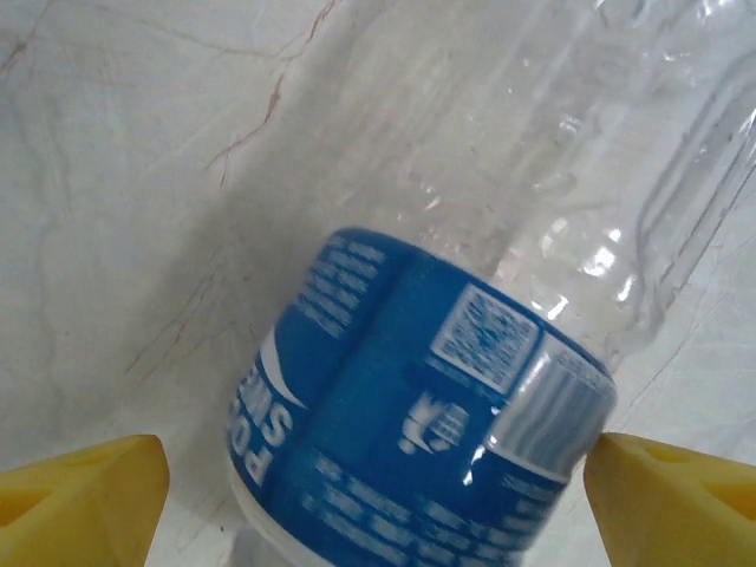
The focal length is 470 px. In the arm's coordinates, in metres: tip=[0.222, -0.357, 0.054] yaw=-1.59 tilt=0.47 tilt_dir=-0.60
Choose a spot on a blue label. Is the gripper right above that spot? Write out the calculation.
Blue label: at (414, 402)
Spot straight below the gripper: (375, 460)
Error right in the image ~ -0.001 m
Error up in the image ~ 0.020 m
Image right, in the arm's axes = (cos(yaw), sin(yaw)) = (cos(-1.59), sin(-1.59)) = (-0.019, -1.000)
Image up, in the arm's axes = (-sin(yaw), cos(yaw)) = (1.000, -0.019)
Move = error right * image right + error up * image up = -0.001 * (-0.019, -1.000) + 0.020 * (1.000, -0.019) = (0.020, 0.001) m
Target = tip + move = (0.222, -0.357) + (0.020, 0.001) = (0.242, -0.356) m
Length of the move = sqrt(0.020**2 + 0.001**2) = 0.02002 m
Lined up (within 0.02 m)? 0.02002 >= 0.02, so no
